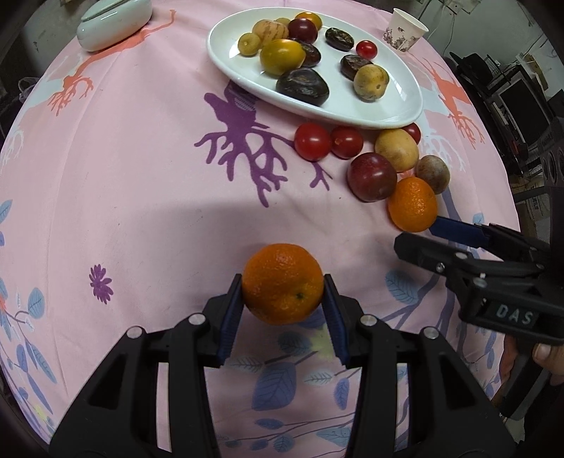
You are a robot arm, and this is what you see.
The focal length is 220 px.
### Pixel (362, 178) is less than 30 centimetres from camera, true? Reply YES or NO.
YES

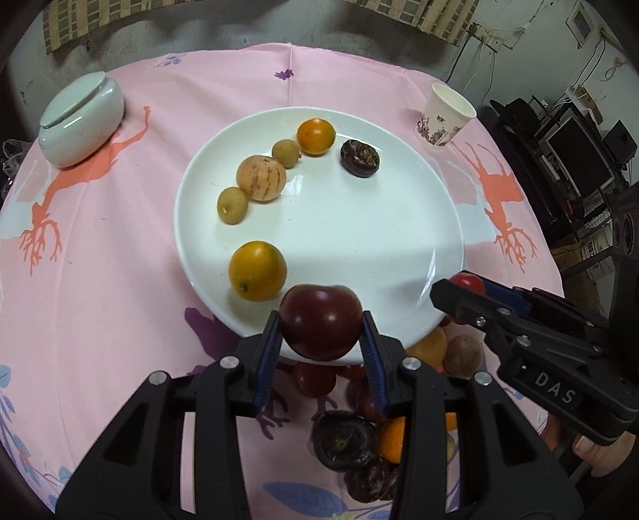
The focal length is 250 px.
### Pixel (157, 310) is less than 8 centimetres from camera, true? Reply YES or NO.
NO

